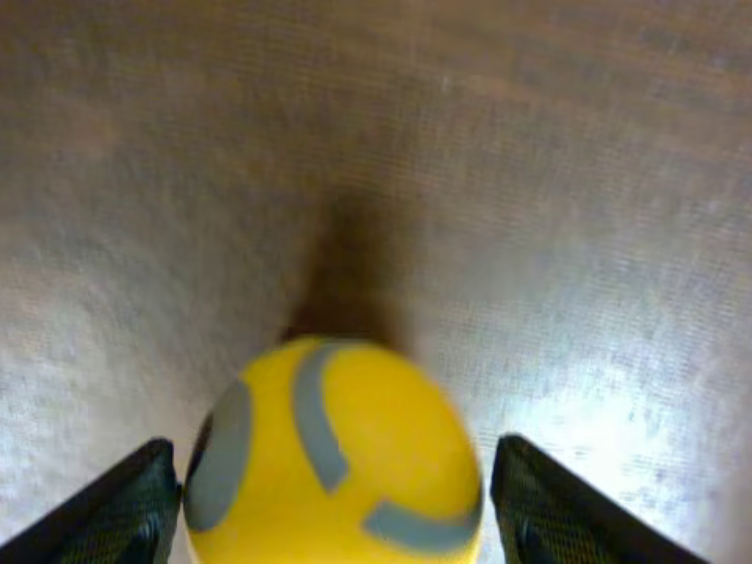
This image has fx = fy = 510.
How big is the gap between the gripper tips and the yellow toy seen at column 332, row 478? 1.3 centimetres
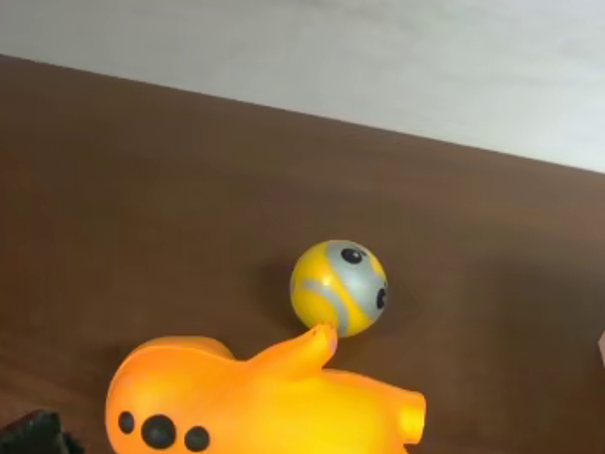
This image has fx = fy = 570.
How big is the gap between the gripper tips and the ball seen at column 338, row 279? 21.2 centimetres
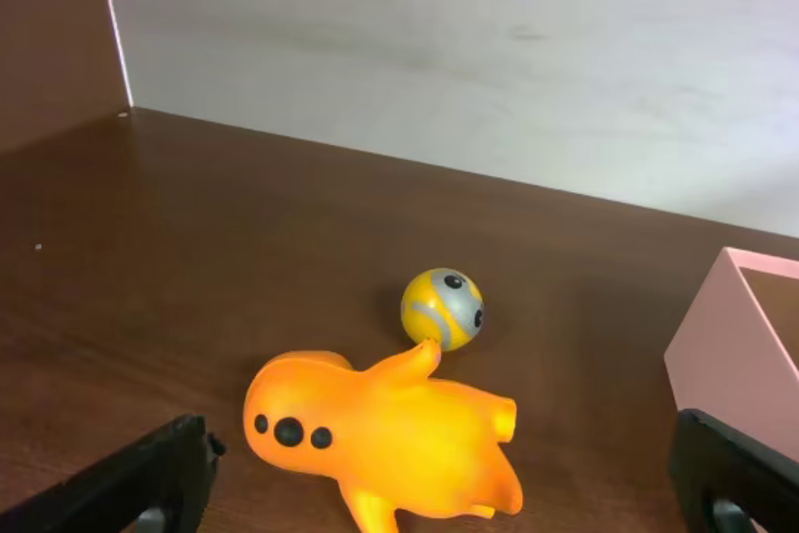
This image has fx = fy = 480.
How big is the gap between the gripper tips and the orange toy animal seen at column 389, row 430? 12.8 centimetres
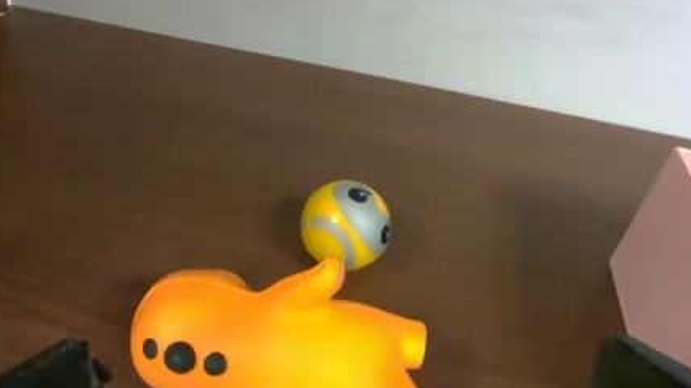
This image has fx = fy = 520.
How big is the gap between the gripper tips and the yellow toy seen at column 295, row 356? 13.5 centimetres
